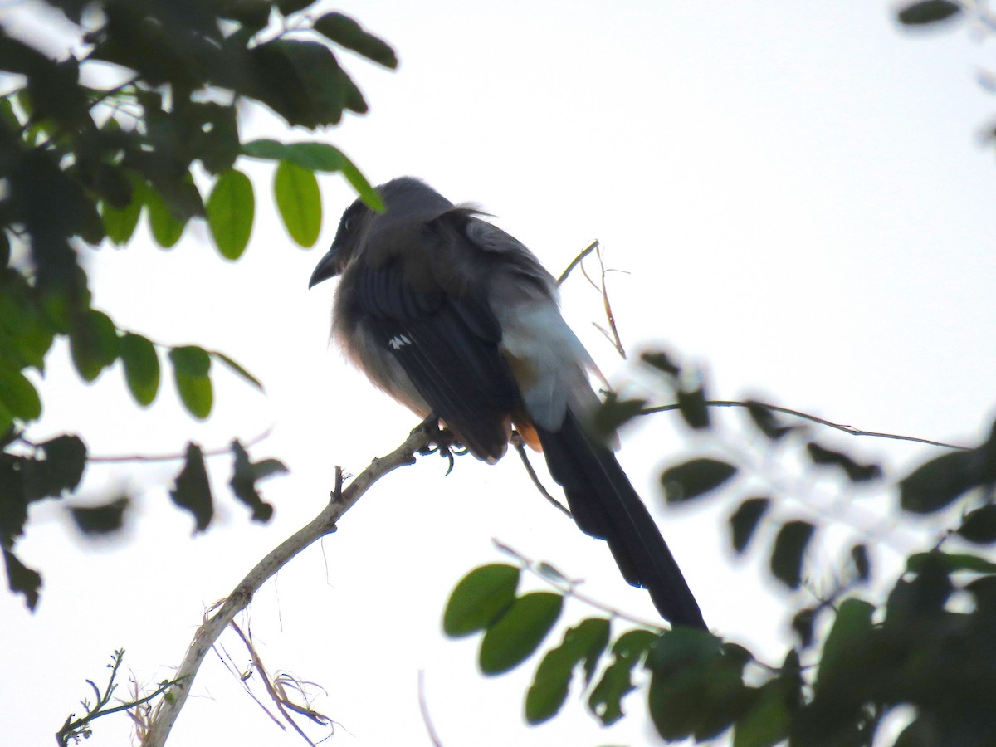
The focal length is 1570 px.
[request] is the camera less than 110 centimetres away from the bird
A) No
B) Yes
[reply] B) Yes
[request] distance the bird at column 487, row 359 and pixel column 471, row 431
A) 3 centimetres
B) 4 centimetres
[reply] B) 4 centimetres
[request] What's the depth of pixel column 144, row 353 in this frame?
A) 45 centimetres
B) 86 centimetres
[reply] A) 45 centimetres
